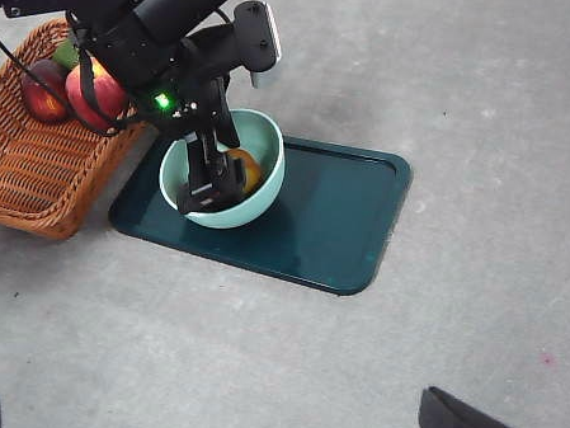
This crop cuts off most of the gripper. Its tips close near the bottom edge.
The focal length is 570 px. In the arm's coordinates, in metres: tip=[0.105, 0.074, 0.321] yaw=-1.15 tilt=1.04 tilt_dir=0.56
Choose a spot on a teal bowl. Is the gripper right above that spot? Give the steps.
Teal bowl: pixel (259, 135)
Spot straight below the gripper: below the picture
Error right in the picture ~ -0.008 m
Error up in the picture ~ 0.369 m
Picture right, in the arm's axes = (cos(yaw), sin(yaw)) = (cos(-1.15), sin(-1.15)) = (0.408, -0.913)
Picture up, in the arm's axes = (-sin(yaw), cos(yaw)) = (0.913, 0.408)
Move = error right * picture right + error up * picture up = -0.008 * (0.408, -0.913) + 0.369 * (0.913, 0.408) = (0.334, 0.158) m
Goal = tip + move = (0.105, 0.074) + (0.334, 0.158) = (0.439, 0.232) m
Length of the move = sqrt(0.334**2 + 0.158**2) = 0.369 m
Lined up (within 0.02 m)? 0.369 >= 0.02, so no
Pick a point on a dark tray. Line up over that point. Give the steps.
Dark tray: pixel (321, 236)
Spot straight below the gripper: below the picture
Error right in the picture ~ 0.036 m
Error up in the picture ~ 0.288 m
Picture right, in the arm's axes = (cos(yaw), sin(yaw)) = (cos(-1.15), sin(-1.15)) = (0.408, -0.913)
Picture up, in the arm's axes = (-sin(yaw), cos(yaw)) = (0.913, 0.408)
Move = error right * picture right + error up * picture up = 0.036 * (0.408, -0.913) + 0.288 * (0.913, 0.408) = (0.278, 0.085) m
Goal = tip + move = (0.105, 0.074) + (0.278, 0.085) = (0.383, 0.159) m
Length of the move = sqrt(0.278**2 + 0.085**2) = 0.291 m
Lined up to begin with (within 0.02 m)? 0.291 >= 0.02, so no
